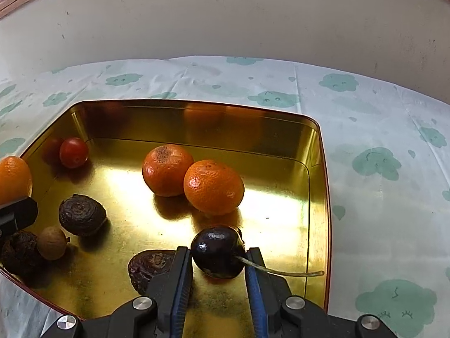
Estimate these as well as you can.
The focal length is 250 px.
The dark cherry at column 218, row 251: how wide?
2.5 centimetres
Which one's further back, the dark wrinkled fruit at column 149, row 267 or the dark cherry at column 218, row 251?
The more distant is the dark wrinkled fruit.
